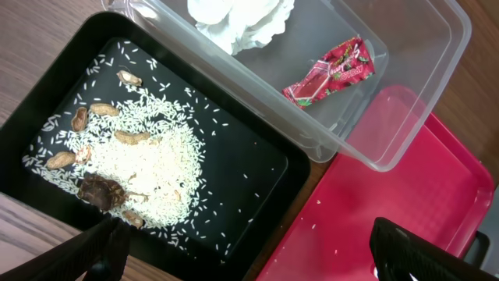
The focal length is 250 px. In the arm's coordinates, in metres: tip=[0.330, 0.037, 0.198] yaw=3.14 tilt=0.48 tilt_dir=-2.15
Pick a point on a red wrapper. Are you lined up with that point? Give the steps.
Red wrapper: at (344, 67)
Spot straight below the gripper: (199, 159)
Gap right in the picture ≈ 0.178 m
Gap up in the picture ≈ 0.114 m
Picture right, in the arm's axes = (cos(yaw), sin(yaw)) = (cos(3.14), sin(3.14)) = (-1.000, 0.002)
Picture up, in the arm's axes = (-sin(yaw), cos(yaw)) = (-0.002, -1.000)
Move = gap right × picture right + gap up × picture up = 0.178 × (-1.000, 0.002) + 0.114 × (-0.002, -1.000) = (-0.178, -0.114) m
Goal = tip + move = (0.330, 0.037) + (-0.178, -0.114) = (0.152, -0.077) m
Distance to move = √((-0.178)² + (-0.114)²) = 0.211 m
Lined up (within 0.02 m)? 0.211 ≥ 0.02, so no
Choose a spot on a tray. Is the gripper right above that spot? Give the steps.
Tray: at (432, 194)
Spot straight below the gripper: (199, 159)
Gap right in the picture ≈ 0.364 m
Gap up in the picture ≈ -0.066 m
Picture right, in the arm's axes = (cos(yaw), sin(yaw)) = (cos(3.14), sin(3.14)) = (-1.000, 0.002)
Picture up, in the arm's axes = (-sin(yaw), cos(yaw)) = (-0.002, -1.000)
Move = gap right × picture right + gap up × picture up = 0.364 × (-1.000, 0.002) + (-0.066) × (-0.002, -1.000) = (-0.364, 0.067) m
Goal = tip + move = (0.330, 0.037) + (-0.364, 0.067) = (-0.034, 0.104) m
Distance to move = √((-0.364)² + 0.067²) = 0.370 m
Lined up (within 0.02 m)? 0.370 ≥ 0.02, so no
